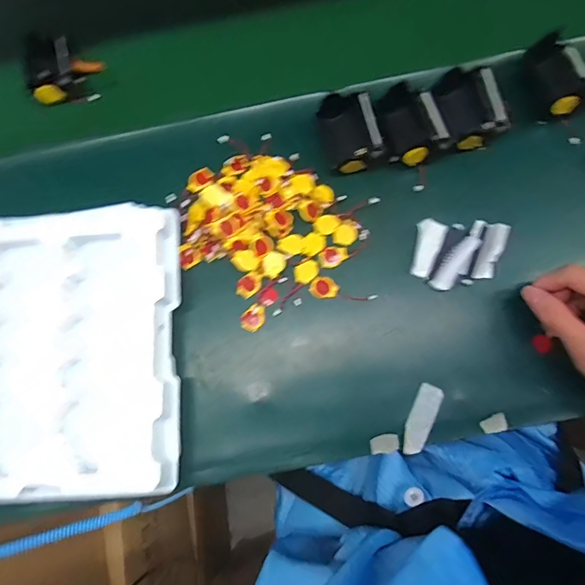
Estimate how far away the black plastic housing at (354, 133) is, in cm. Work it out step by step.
Endpoints: (333, 93), (358, 172)
Real size ≈ 8.2 cm
Size in pixels = sqrt((358 - 333)^2 + (172 - 93)^2) = 83 px
Focal length ≈ 430 px
Depth = focal length * real size / size in pixels = 430 * 8.2 / 83 = 42.5 cm
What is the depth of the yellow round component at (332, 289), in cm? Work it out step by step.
Endpoints: (309, 292), (377, 295)
Real size ≈ 6.6 cm
Size in pixels = sqrt((377 - 309)^2 + (295 - 292)^2) = 68 px
Depth = focal length * real size / size in pixels = 430 * 6.6 / 68 = 41.7 cm
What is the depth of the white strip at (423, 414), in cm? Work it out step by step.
Endpoints: (434, 386), (407, 455)
Real size ≈ 6.7 cm
Size in pixels = sqrt((434 - 407)^2 + (455 - 386)^2) = 74 px
Depth = focal length * real size / size in pixels = 430 * 6.7 / 74 = 38.9 cm
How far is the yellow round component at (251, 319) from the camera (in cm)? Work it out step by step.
Endpoints: (254, 303), (254, 332)
Real size ≈ 2.8 cm
Size in pixels = 332 - 303 = 29 px
Depth = focal length * real size / size in pixels = 430 * 2.8 / 29 = 41.5 cm
